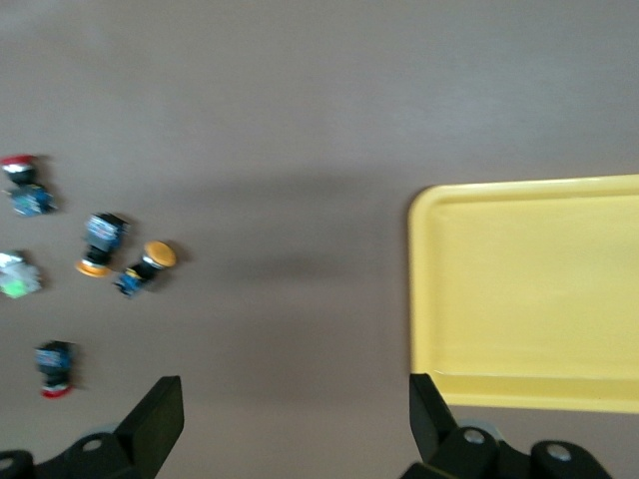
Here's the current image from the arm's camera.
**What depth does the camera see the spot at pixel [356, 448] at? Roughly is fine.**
~534 mm

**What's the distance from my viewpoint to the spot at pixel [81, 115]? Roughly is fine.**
~495 mm

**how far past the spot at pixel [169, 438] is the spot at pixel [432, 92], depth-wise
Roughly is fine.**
~279 mm

